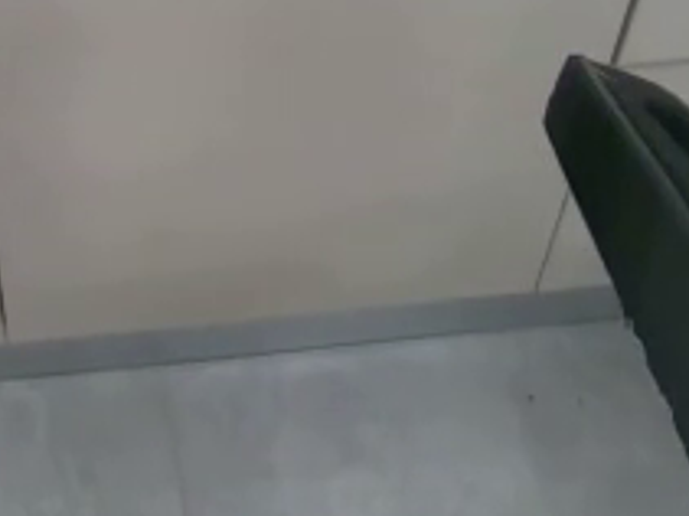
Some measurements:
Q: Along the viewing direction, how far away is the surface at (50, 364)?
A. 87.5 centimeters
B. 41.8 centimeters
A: A.
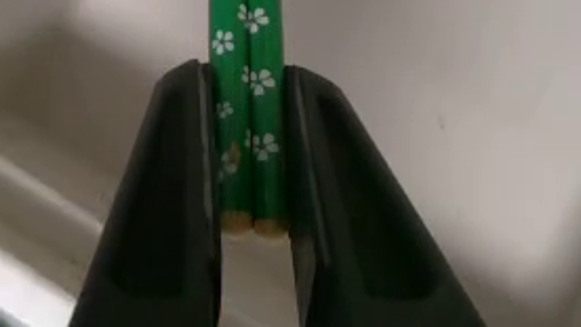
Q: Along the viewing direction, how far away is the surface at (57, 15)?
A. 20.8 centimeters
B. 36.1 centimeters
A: B.
